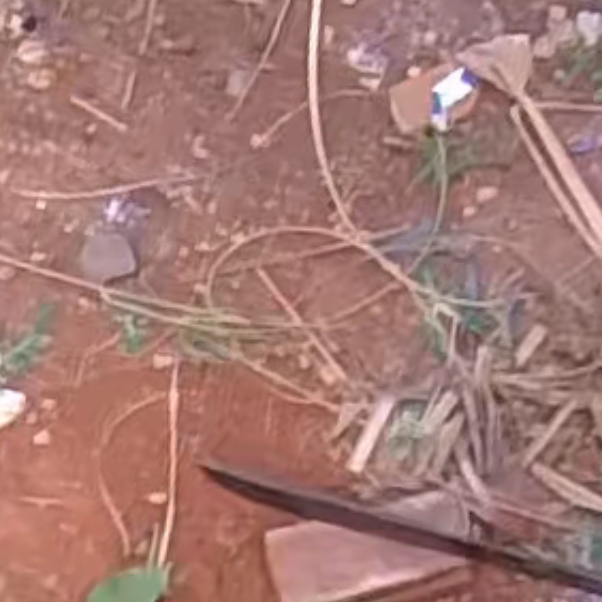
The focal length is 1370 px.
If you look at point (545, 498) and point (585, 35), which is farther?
point (585, 35)

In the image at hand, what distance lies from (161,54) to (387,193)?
7.21 inches

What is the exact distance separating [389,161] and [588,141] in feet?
0.465

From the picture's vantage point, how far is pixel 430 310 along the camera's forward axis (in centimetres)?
87.3

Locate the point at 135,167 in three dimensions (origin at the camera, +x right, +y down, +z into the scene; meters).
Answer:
(-0.108, -0.088, 0.907)

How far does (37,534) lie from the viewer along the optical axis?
82.0 cm

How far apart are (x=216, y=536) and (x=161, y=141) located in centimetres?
26.4

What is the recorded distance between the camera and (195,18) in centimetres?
95.0

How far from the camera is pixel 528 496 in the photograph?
0.824 meters

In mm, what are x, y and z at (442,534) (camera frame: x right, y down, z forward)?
(83, 136, 807)

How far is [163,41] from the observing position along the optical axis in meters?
0.943

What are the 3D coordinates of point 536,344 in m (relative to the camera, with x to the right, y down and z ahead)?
(0.149, 0.028, 0.860)

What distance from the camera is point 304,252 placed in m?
0.886

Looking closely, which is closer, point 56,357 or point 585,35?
point 56,357

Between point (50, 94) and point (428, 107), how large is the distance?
0.838 feet

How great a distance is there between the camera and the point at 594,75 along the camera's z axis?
95.0cm

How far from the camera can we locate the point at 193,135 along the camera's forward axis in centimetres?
91.8

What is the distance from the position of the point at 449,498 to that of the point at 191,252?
0.227 meters

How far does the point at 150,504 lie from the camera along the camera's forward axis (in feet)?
2.694

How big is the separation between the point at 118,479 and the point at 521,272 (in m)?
0.284

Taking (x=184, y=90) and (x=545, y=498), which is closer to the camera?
(x=545, y=498)
